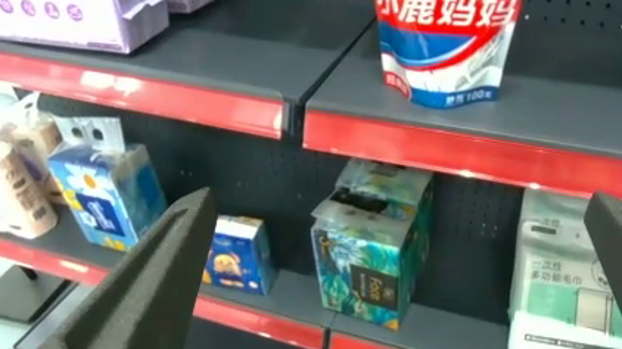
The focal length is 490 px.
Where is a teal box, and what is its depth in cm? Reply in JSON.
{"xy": [108, 181], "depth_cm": 72.0}
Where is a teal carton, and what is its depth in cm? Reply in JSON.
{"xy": [239, 268], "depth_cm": 74.3}
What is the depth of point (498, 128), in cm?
45.7
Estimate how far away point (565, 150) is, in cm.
43.8
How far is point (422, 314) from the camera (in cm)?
77.1
